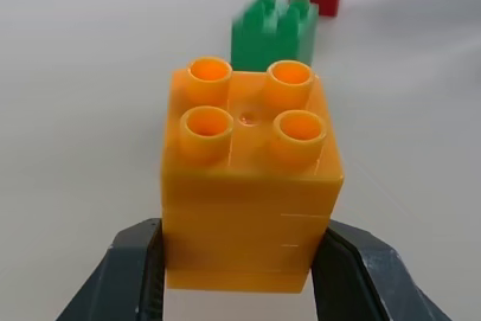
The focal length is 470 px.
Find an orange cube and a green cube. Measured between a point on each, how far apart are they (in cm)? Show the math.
Orange cube: at (250, 174), depth ~ 8.4 cm
Green cube: at (274, 31), depth ~ 20.7 cm
Difference across the image ~ 7.6 cm
Depth difference = 20.7 - 8.4 = 12.3 cm
Straight-line distance = sqrt(difference across the image**2 + depth difference**2) = sqrt(7.6**2 + 12.3**2) = 14.5 cm
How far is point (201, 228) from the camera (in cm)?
9.3
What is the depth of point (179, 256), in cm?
10.0
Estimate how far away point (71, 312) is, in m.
0.068
